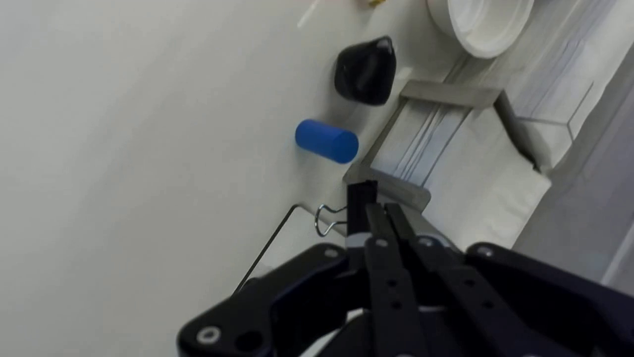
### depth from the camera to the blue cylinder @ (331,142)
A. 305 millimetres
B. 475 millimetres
A

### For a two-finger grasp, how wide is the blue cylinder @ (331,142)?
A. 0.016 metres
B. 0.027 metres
B

